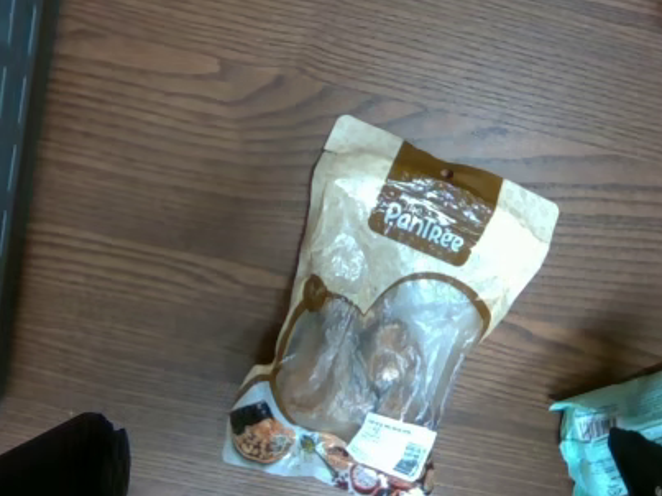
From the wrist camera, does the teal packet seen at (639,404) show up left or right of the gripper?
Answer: Right, as far as I can tell.
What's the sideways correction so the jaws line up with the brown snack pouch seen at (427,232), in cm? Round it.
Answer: Close to 3cm right.
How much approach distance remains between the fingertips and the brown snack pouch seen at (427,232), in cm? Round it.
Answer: Roughly 24cm.
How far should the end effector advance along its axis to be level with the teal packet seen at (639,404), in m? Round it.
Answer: Estimated 0.20m.
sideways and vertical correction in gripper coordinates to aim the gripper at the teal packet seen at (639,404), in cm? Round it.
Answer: The gripper should go 17cm right and 17cm down.
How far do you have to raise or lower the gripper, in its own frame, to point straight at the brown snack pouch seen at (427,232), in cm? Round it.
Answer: It's 6cm down.
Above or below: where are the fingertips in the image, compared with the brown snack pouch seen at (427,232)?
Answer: In the image, the fingertips are below the brown snack pouch seen at (427,232).
